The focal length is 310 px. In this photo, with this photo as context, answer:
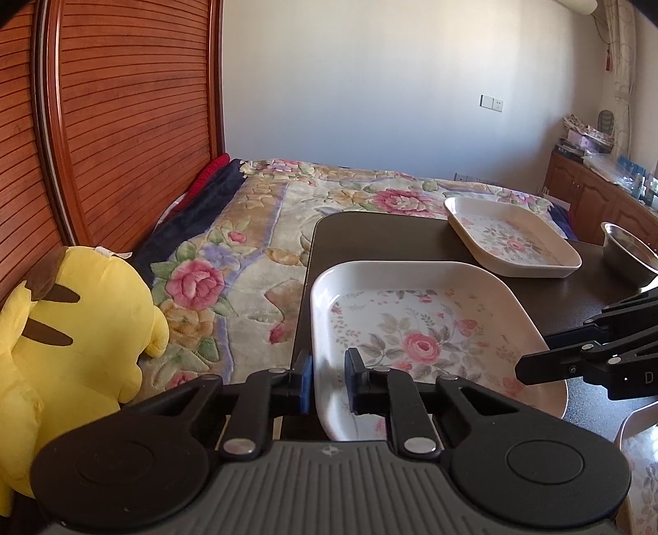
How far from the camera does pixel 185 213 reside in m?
0.719

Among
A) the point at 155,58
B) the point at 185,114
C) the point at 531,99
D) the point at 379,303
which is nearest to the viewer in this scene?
the point at 379,303

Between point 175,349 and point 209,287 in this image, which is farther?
point 209,287

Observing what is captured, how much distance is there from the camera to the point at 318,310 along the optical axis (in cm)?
19.1

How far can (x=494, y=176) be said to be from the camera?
73.70 inches

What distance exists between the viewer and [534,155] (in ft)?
5.635

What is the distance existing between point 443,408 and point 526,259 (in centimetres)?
26.1

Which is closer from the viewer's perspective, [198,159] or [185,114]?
[185,114]

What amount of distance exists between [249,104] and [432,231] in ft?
6.213

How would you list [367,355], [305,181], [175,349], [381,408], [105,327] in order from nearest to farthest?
[381,408]
[367,355]
[105,327]
[175,349]
[305,181]

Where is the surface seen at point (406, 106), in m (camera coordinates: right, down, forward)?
(0.478, -1.131, 1.658)

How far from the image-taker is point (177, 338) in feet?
1.524

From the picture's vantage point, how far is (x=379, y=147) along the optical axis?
1843 millimetres

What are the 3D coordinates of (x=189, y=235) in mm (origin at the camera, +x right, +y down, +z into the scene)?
(-323, -113, 636)

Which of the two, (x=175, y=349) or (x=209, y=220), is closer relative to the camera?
(x=175, y=349)

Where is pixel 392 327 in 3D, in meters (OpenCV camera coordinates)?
(0.039, 0.027, 0.193)

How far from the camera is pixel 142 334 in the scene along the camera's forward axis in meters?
0.383

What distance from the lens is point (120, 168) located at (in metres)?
0.505

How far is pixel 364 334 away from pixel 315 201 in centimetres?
82.5

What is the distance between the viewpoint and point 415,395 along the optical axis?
84mm

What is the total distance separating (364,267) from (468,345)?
3.50 inches

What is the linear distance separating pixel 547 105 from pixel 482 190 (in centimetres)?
122.1

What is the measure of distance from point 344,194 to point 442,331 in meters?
0.911
